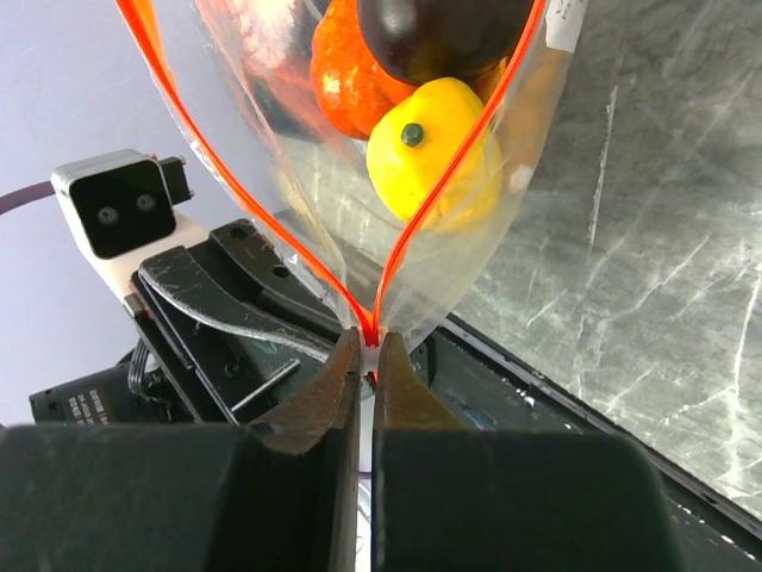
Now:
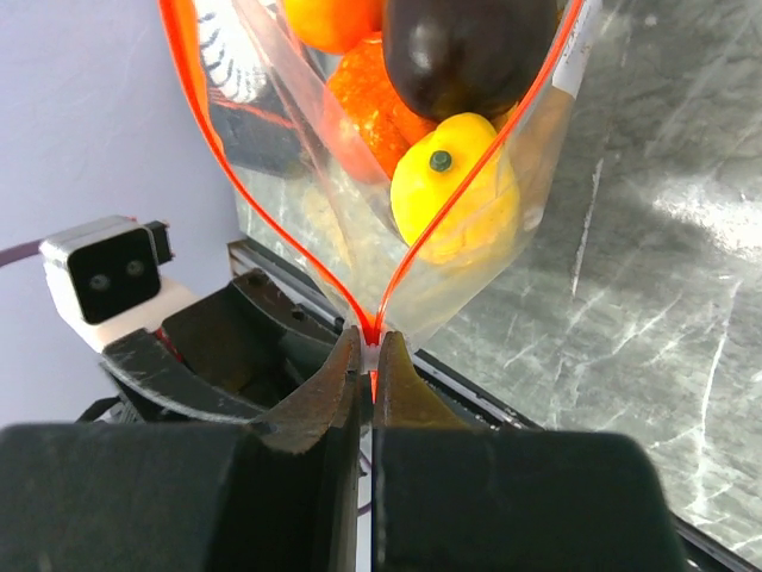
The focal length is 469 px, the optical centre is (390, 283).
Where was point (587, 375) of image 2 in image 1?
[610, 333]
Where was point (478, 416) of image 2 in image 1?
[504, 379]
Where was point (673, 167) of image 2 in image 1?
[695, 86]
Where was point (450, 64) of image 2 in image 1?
moved
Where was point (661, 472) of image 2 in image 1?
[691, 438]
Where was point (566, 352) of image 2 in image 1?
[587, 308]
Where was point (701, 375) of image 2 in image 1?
[733, 329]
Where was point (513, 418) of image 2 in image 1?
[541, 382]
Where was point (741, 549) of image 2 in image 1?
out of view
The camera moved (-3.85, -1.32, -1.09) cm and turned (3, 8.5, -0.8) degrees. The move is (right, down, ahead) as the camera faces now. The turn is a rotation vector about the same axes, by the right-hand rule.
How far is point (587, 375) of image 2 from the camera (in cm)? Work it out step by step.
Match in image 1: (610, 333)
Lens distortion: small
Corrected for the turn = (610, 333) rotated by (-3, -8.5, 0.8) degrees = (530, 357)
Disparity in x = 530 − 587 = -57 px
Pixels from centre = 530 − 390 = 140 px
Depth = (focal length × move right − pixels from centre × move ahead) ÷ disparity = (469 × (-3.85) − 140 × (-1.09)) ÷ (-57) = (-1805.65 − (-152.6)) ÷ (-57) = -1653.05 ÷ (-57) = 29.0 cm
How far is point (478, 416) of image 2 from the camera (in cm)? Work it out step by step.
Match in image 1: (504, 379)
Lens distortion: small
Corrected for the turn = (504, 379) rotated by (-3, -8.5, 0.8) degrees = (432, 403)
Disparity in x = 432 − 478 = -46 px
Pixels from centre = 432 − 390 = 42 px
Depth = (focal length × move right − pixels from centre × move ahead) ÷ disparity = (469 × (-3.85) − 42 × (-1.09)) ÷ (-46) = (-1805.65 − (-45.78)) ÷ (-46) = -1759.87 ÷ (-46) = 38.3 cm
